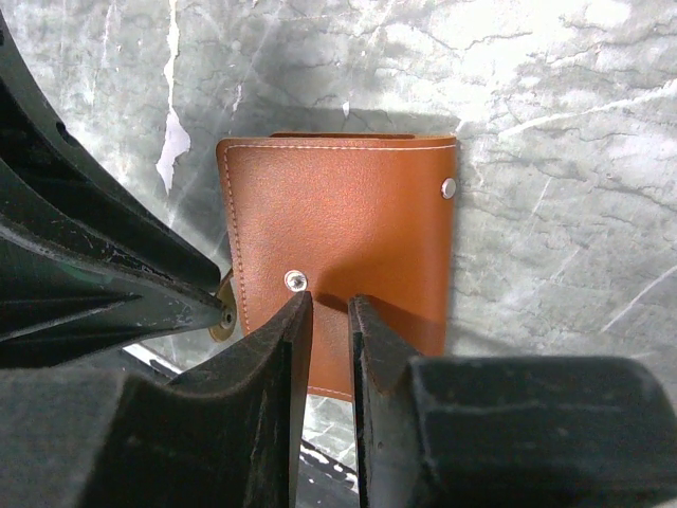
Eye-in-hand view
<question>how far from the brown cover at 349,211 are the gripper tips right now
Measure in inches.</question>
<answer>1.3</answer>
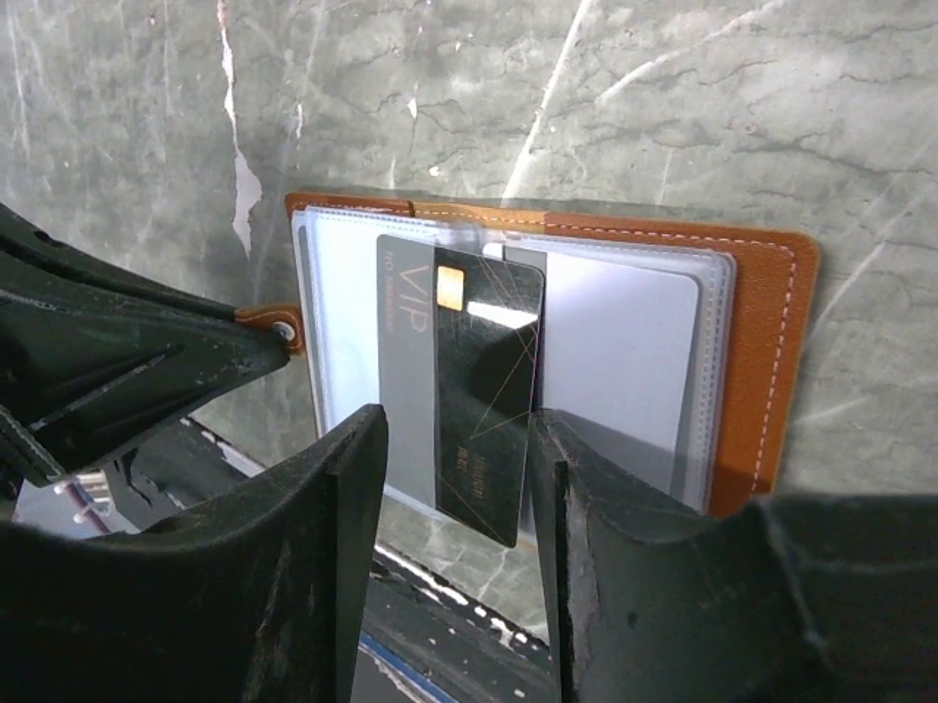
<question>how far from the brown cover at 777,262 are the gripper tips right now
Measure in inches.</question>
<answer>3.1</answer>
